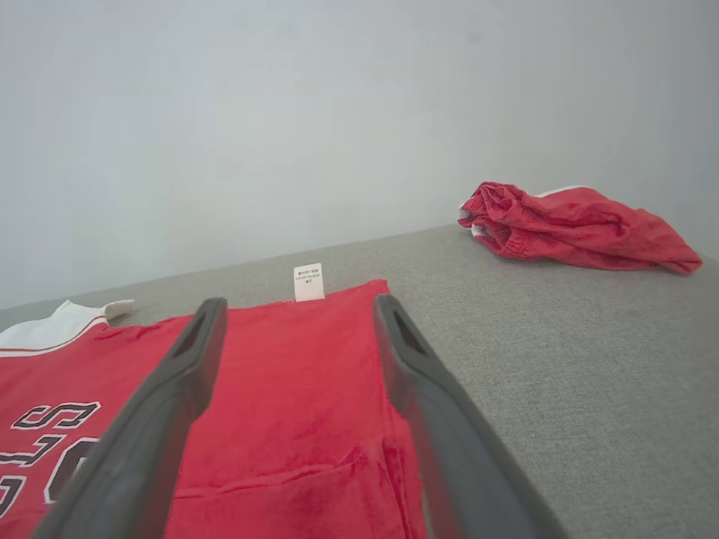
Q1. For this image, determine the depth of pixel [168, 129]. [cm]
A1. I'd estimate 55.7 centimeters.

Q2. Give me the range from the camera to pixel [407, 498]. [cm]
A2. Close to 16.4 centimeters.

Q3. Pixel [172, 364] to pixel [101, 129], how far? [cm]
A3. 63.9 centimeters or so.

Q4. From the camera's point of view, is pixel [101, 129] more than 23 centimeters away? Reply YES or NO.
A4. YES

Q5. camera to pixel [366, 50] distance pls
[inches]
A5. Approximately 21.6 inches.

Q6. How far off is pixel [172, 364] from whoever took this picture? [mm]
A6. Roughly 78 millimeters.

